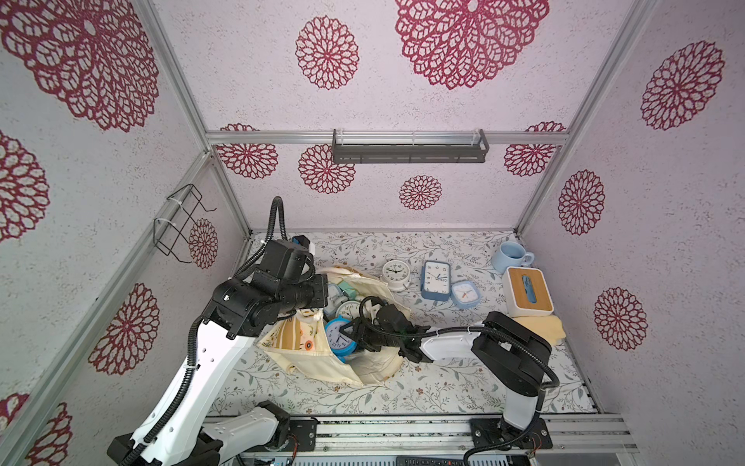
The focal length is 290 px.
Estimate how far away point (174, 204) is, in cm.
78.8
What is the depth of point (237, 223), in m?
1.206
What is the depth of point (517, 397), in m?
0.564
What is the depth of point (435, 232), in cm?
123.8
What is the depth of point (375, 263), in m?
1.121
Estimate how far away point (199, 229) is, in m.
0.944
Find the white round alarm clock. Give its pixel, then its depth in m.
(397, 271), 1.050 m
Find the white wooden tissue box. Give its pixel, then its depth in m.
(520, 291), 0.978 m
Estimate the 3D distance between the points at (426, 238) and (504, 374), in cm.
76.9
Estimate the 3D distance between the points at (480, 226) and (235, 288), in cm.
110.0
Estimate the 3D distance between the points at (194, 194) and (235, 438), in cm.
67.1
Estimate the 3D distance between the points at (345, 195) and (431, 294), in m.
0.507
